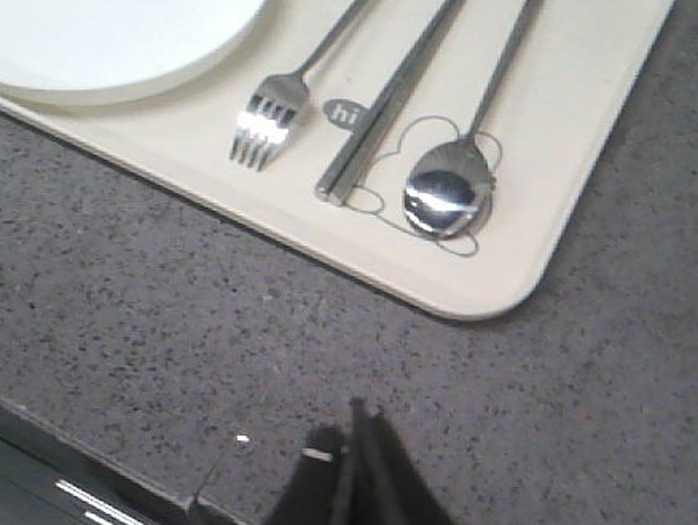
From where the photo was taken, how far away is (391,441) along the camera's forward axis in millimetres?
105

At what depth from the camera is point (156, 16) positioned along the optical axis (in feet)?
1.324

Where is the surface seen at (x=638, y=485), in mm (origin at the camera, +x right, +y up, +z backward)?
(108, -83, -294)

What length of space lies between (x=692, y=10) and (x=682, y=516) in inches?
11.08

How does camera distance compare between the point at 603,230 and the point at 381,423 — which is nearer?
the point at 381,423

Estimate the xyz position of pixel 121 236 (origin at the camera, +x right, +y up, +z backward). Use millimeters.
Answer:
(-99, 11, -340)

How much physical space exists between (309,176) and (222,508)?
15.3 centimetres

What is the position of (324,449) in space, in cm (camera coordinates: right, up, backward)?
(-0.3, -2.6, -10.7)

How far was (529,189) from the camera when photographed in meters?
0.364

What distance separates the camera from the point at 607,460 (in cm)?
29.9

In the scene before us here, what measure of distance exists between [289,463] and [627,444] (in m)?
0.129

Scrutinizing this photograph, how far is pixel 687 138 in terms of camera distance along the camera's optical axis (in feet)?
1.269

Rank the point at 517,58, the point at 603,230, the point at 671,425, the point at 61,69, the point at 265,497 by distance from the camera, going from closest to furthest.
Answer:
the point at 265,497 → the point at 671,425 → the point at 603,230 → the point at 61,69 → the point at 517,58

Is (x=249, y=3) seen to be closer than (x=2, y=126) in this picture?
No

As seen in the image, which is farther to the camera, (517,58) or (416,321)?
(517,58)

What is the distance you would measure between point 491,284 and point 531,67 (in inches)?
5.28

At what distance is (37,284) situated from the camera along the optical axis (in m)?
0.326

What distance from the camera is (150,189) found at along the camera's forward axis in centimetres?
35.5

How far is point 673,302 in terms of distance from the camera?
0.337 metres

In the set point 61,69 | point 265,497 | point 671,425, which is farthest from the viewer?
point 61,69

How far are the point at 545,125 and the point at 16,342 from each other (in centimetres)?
25.9

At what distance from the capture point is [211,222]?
348mm

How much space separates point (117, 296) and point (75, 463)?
0.068 metres
